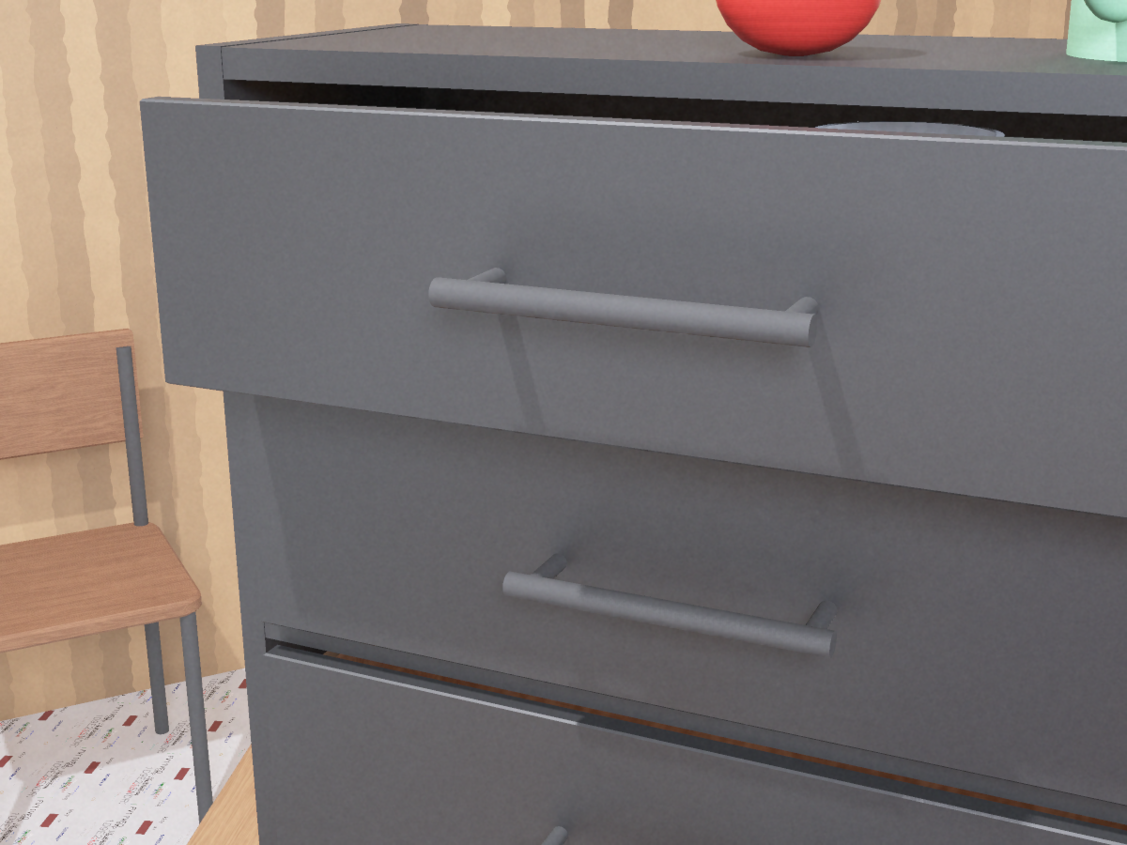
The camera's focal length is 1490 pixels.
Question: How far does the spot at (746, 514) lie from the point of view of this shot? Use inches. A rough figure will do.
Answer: Somewhere near 24 inches.

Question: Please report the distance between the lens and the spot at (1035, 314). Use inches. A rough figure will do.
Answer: The camera is 19 inches from the spot at (1035, 314).

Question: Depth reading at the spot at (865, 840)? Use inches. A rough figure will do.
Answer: Approximately 25 inches.

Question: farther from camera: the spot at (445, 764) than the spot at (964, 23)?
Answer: Nope

